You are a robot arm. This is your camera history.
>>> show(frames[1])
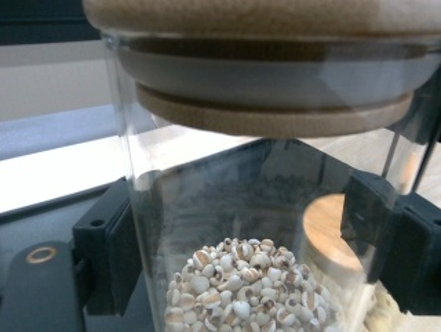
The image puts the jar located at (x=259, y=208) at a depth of 0.056 m.
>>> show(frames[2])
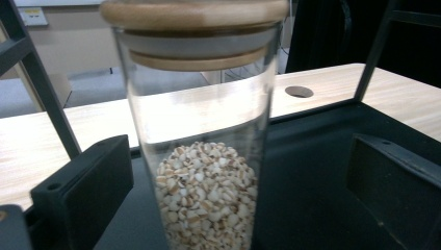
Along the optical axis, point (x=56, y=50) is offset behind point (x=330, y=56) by 0.364 m.
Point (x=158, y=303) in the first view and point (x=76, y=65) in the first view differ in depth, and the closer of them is point (x=158, y=303) in the first view.
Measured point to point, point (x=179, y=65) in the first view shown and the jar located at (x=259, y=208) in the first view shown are 0.028 m apart.
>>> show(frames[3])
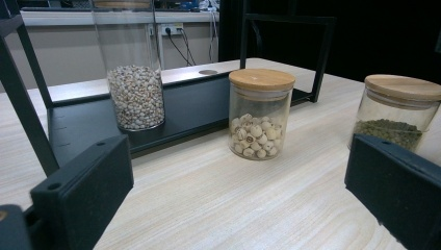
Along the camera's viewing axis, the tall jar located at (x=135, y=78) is 0.271 m out.
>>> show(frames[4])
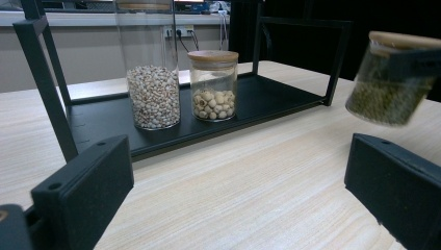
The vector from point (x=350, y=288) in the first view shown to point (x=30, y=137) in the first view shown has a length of 2.473 m.
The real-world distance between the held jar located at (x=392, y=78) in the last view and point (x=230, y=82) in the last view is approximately 0.190 m.
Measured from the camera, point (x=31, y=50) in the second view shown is 0.232 m away.
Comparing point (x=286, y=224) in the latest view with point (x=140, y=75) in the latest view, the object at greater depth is point (x=140, y=75) in the latest view.
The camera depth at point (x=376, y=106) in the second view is 0.401 m.
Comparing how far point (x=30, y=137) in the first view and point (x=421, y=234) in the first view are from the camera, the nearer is point (x=421, y=234) in the first view.
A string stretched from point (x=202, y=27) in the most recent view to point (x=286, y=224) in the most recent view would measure 2.280 m.
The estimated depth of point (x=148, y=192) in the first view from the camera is 0.060 m.
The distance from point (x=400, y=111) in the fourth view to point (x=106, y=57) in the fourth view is 1.907 m.
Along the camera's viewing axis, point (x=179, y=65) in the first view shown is 0.046 m out.
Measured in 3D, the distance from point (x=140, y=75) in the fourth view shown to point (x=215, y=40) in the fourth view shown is 2.204 m.
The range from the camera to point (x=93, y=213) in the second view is 0.065 m.
